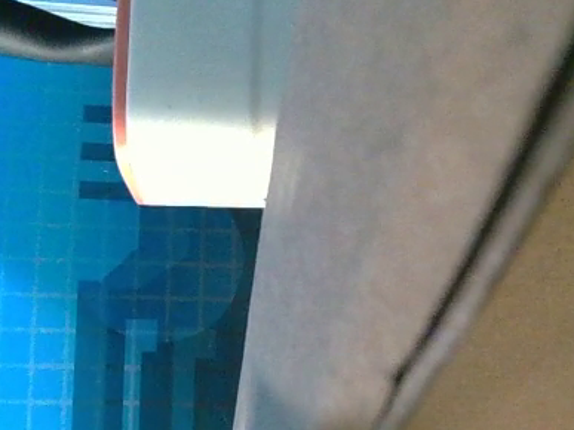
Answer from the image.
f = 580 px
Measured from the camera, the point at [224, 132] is 9 inches away.
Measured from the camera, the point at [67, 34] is 10 inches away.
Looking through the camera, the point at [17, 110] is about 25 inches away.
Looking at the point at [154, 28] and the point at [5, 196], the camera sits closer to the point at [154, 28].
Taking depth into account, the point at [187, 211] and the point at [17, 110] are 8 inches apart.
